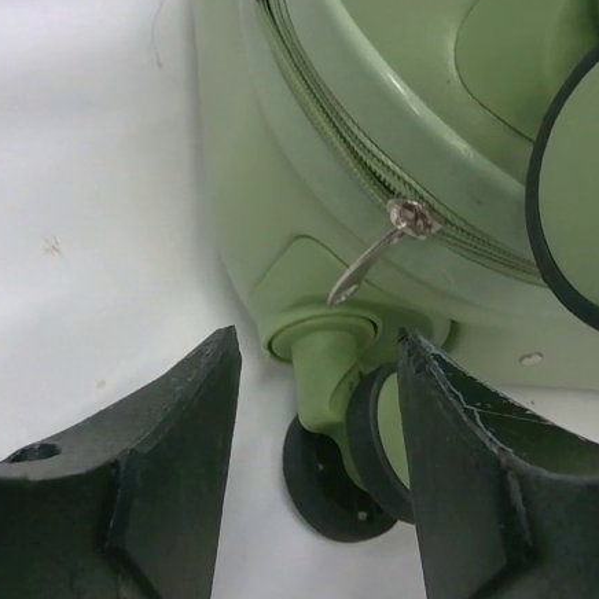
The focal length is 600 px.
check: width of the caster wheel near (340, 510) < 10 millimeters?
No.

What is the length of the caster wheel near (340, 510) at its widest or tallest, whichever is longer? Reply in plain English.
From one end to the other, the caster wheel near (340, 510) is roughly 45 millimeters.

